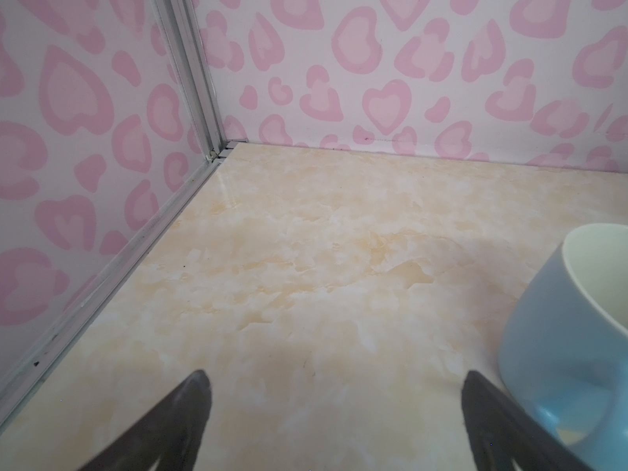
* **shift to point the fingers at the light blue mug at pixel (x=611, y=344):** 11.6 cm right and 0.0 cm up
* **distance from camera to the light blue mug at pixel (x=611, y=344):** 11.0 cm
